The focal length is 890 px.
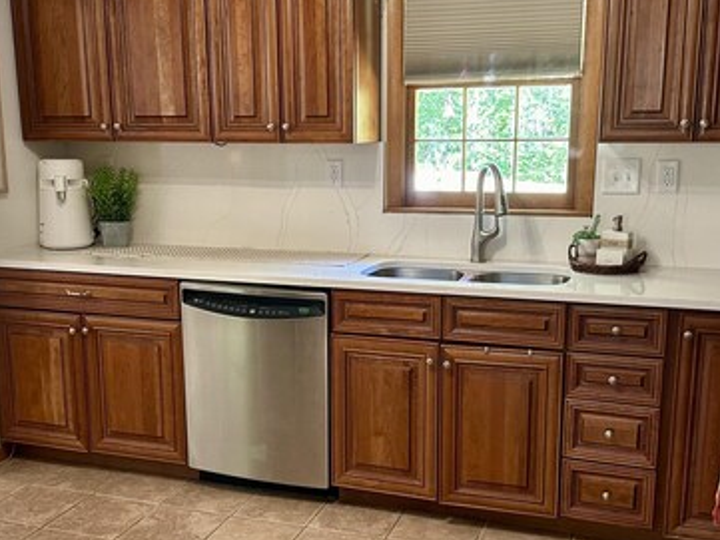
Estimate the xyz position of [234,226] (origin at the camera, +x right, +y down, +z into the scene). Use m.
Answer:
(-0.58, -0.20, 4.11)

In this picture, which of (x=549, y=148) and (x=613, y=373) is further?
(x=549, y=148)

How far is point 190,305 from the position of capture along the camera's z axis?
139 inches

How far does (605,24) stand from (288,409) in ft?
5.98

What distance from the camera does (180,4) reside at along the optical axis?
370cm

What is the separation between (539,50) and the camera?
11.6ft

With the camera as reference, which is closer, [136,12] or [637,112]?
[637,112]

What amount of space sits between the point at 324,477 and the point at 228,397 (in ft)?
1.62

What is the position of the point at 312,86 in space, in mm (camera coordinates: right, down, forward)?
(-190, -724, 3567)

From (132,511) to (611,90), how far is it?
7.83 feet

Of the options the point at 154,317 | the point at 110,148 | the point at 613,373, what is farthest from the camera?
the point at 110,148

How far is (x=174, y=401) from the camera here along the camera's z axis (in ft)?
12.0

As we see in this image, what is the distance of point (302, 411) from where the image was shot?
11.3ft

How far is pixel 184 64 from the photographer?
3.73 meters

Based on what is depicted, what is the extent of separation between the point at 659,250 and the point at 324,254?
138 centimetres

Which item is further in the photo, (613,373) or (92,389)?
(92,389)

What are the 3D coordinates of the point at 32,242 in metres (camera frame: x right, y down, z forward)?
(-1.53, -0.13, 4.16)

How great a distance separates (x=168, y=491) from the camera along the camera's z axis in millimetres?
3646

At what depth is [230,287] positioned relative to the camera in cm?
346

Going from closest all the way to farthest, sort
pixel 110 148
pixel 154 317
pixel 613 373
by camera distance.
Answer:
pixel 613 373, pixel 154 317, pixel 110 148

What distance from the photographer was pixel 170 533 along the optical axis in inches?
128

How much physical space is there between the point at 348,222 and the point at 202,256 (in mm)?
650

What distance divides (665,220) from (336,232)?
136cm
